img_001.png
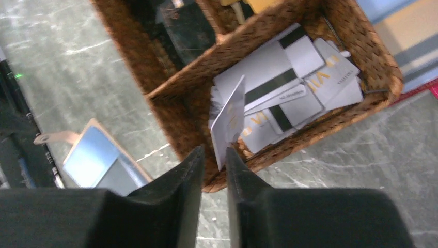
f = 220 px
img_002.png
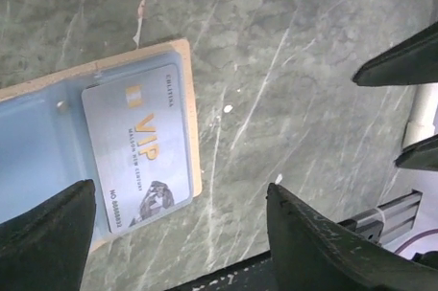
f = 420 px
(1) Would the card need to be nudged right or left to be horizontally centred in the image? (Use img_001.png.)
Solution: Left.
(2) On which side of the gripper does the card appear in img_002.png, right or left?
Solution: Left.
